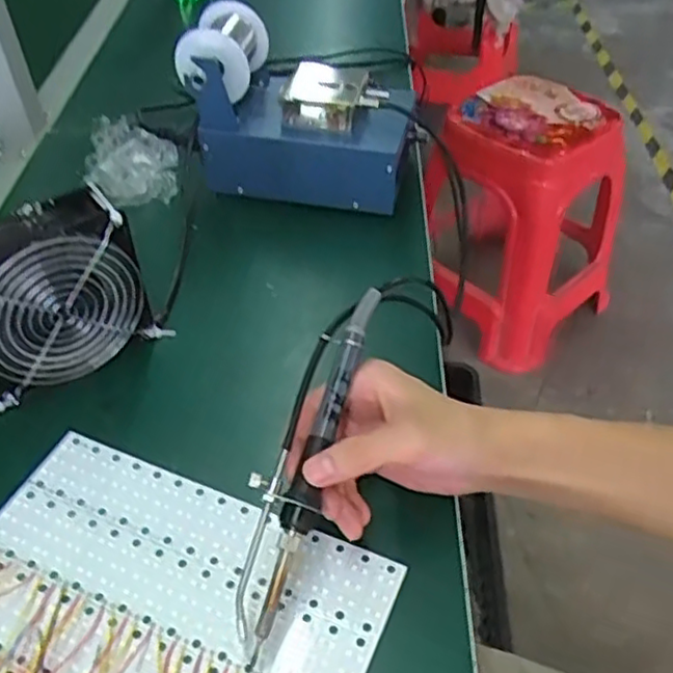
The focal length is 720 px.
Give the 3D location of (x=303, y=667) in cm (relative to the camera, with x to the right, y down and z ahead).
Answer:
(-1.7, 17.3, 37.0)

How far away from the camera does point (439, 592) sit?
406mm

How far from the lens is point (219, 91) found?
0.611 metres

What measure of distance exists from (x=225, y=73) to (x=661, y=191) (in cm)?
175.0

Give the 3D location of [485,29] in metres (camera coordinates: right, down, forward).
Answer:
(0.383, -0.790, 1.882)

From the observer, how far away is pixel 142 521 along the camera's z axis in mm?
431

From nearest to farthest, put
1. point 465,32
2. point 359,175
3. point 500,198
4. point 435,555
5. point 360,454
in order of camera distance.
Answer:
point 360,454 < point 435,555 < point 359,175 < point 500,198 < point 465,32

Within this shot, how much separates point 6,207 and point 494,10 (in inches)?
61.53

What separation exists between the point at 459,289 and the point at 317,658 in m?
1.134

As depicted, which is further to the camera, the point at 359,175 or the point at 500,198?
the point at 500,198

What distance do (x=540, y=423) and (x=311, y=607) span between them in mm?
167

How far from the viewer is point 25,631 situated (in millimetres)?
381

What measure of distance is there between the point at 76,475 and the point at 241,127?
13.32 inches

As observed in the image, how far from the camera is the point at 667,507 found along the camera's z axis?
39.9cm

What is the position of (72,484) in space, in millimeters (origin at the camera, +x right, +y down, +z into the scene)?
(-168, 94, 449)

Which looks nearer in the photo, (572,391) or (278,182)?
(278,182)

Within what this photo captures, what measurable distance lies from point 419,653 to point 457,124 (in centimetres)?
113.4

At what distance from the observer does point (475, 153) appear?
1.328m

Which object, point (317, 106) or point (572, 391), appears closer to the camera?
point (317, 106)

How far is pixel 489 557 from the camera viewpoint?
114.3 cm

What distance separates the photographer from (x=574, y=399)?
1.499 metres

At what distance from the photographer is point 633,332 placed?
5.185ft

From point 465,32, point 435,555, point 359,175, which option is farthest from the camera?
point 465,32
